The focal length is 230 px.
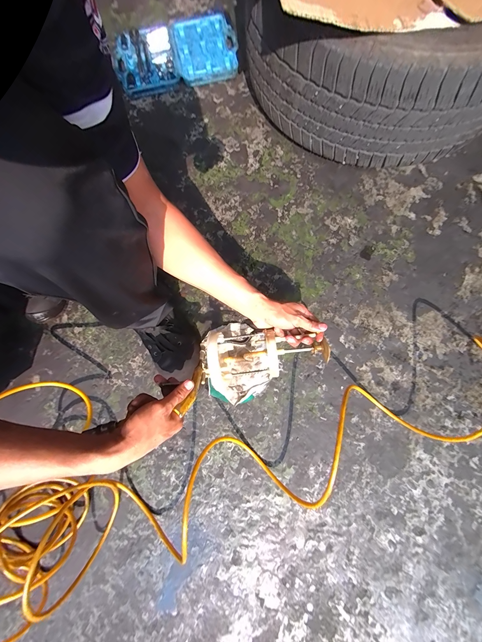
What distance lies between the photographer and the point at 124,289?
25.6 cm

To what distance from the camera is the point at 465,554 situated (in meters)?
0.48

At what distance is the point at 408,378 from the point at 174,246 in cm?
60.5

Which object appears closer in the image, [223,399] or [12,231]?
[12,231]

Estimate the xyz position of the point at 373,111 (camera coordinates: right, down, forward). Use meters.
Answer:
(0.290, -0.456, 0.508)

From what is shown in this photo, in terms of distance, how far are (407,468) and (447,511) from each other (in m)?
0.11

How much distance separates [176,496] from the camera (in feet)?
1.70

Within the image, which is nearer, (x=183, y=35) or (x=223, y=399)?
(x=223, y=399)

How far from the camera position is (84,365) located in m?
0.59

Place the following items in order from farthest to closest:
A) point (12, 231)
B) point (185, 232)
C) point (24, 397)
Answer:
point (24, 397) → point (185, 232) → point (12, 231)

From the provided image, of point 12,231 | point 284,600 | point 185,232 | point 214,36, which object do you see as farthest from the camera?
point 214,36

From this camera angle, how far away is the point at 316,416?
54.5 cm

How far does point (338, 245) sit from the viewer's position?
2.086ft

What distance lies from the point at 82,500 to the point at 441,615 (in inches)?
30.94

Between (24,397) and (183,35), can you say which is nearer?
(24,397)

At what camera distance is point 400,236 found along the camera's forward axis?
0.64 m

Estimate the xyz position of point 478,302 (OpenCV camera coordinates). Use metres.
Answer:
(0.608, -0.046, 0.596)

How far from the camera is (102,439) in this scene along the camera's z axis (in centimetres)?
31.4

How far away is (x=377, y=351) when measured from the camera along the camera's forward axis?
578 millimetres

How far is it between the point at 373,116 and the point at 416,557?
3.120 ft

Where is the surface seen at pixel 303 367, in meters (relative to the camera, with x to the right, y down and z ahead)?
(0.155, 0.115, 0.570)

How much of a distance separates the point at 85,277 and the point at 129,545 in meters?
0.61

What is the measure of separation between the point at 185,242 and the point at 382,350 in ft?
1.72
